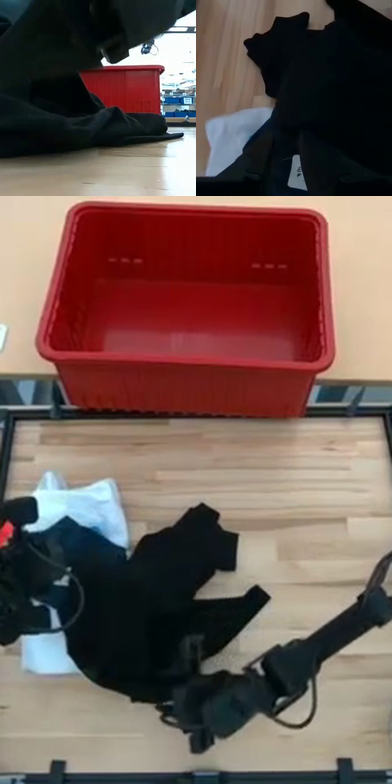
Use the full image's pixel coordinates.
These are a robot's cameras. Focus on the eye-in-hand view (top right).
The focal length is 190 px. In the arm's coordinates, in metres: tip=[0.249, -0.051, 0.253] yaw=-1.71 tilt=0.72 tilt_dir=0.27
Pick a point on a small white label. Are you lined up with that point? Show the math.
Small white label: pixel (296, 170)
Going straight down, the gripper lands at: (325, 156)
Offset right in the image ≈ -0.037 m
Offset up in the image ≈ -0.022 m
Image right, in the arm's axes = (cos(yaw), sin(yaw)) = (cos(-1.71), sin(-1.71)) = (-0.139, -0.990)
Image up, in the arm's axes = (-sin(yaw), cos(yaw)) = (0.990, -0.139)
Move = offset right × image right + offset up × image up = -0.037 × (-0.139, -0.990) + (-0.022) × (0.990, -0.139) = (-0.017, 0.040) m
Target = tip + move = (0.249, -0.051) + (-0.017, 0.040) = (0.232, -0.011) m
Length of the move = √((-0.017)² + 0.040²) = 0.043 m
Lined up (within 0.02 m)? 0.043 ≥ 0.02, so no
